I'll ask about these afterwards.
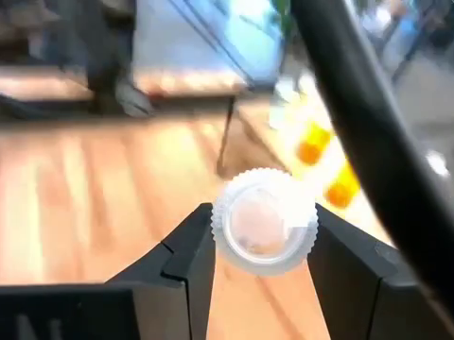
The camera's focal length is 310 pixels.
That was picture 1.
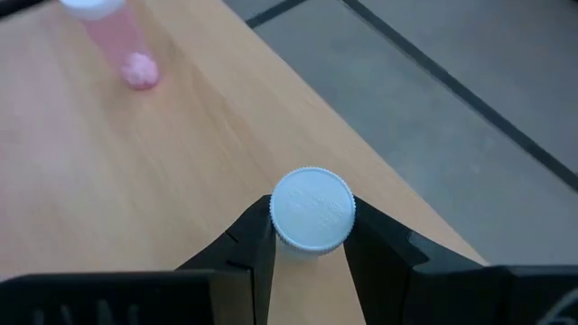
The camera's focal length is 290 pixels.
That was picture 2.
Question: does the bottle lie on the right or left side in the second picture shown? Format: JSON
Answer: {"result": "left"}

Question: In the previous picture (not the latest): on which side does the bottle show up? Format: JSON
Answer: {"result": "right"}

